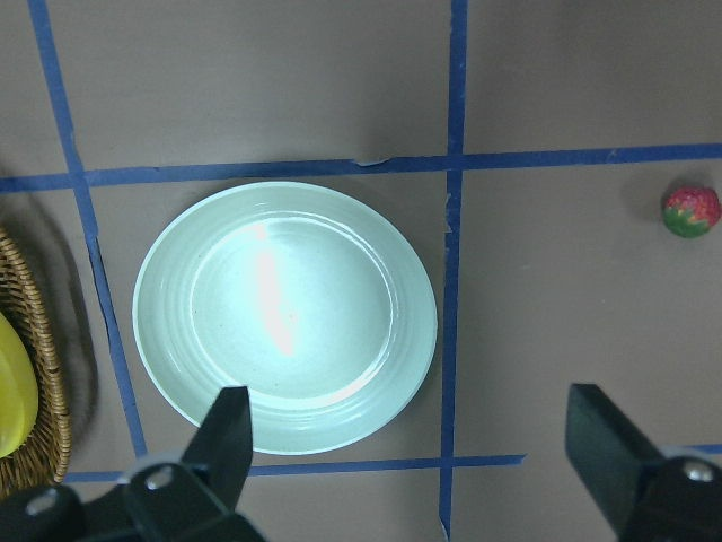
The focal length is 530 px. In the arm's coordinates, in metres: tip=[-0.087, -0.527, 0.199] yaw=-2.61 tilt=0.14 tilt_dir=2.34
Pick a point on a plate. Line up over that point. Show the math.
Plate: at (282, 290)
Where the gripper would land: (384, 234)
Gap right in the picture ≈ -0.068 m
Gap up in the picture ≈ -0.042 m
Picture right, in the arm's axes = (cos(yaw), sin(yaw)) = (cos(-2.61), sin(-2.61)) = (-0.862, -0.507)
Picture up, in the arm's axes = (-sin(yaw), cos(yaw)) = (0.507, -0.862)
Move = gap right × picture right + gap up × picture up = -0.068 × (-0.862, -0.507) + (-0.042) × (0.507, -0.862) = (0.037, 0.071) m
New position = tip + move = (-0.087, -0.527) + (0.037, 0.071) = (-0.050, -0.456) m
Length of the move = √(0.037² + 0.071²) = 0.080 m
Already lined up (within 0.02 m)? 0.080 ≥ 0.02, so no
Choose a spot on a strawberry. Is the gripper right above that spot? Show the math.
Strawberry: at (693, 209)
Where the gripper would land: (384, 234)
Gap right in the picture ≈ 0.187 m
Gap up in the picture ≈ 0.013 m
Picture right, in the arm's axes = (cos(yaw), sin(yaw)) = (cos(-2.61), sin(-2.61)) = (-0.862, -0.507)
Picture up, in the arm's axes = (-sin(yaw), cos(yaw)) = (0.507, -0.862)
Move = gap right × picture right + gap up × picture up = 0.187 × (-0.862, -0.507) + 0.013 × (0.507, -0.862) = (-0.155, -0.106) m
New position = tip + move = (-0.087, -0.527) + (-0.155, -0.106) = (-0.242, -0.633) m
Length of the move = √((-0.155)² + (-0.106)²) = 0.188 m
Lined up (within 0.02 m)? 0.188 ≥ 0.02, so no
